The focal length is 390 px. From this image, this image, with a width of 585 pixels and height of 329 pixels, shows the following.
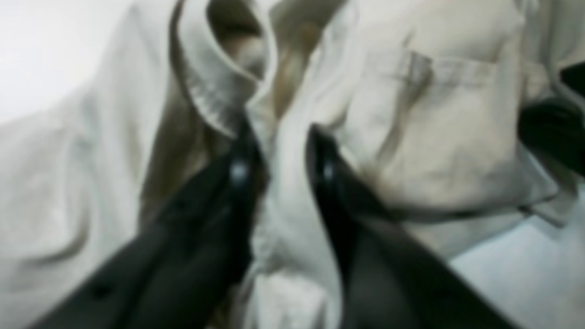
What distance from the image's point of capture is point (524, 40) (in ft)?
0.862

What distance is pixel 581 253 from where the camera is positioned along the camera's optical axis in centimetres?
30.5

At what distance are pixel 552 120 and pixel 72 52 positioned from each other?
10.89 inches

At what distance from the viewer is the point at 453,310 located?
0.204 feet

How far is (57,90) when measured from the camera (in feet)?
0.624

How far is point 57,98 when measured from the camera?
0.190m

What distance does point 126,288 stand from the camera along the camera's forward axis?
0.062m

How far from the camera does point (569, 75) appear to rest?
27.7 cm

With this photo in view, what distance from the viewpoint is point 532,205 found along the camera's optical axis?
0.276m

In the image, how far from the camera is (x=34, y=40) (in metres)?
0.190

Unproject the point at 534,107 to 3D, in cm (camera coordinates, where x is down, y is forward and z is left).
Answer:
(-3.6, 24.8, -15.1)

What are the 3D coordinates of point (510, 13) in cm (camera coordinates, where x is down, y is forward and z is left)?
(-9.9, 25.8, -14.2)

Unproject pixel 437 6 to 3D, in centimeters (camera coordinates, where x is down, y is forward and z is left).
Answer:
(-11.3, 28.2, -10.3)
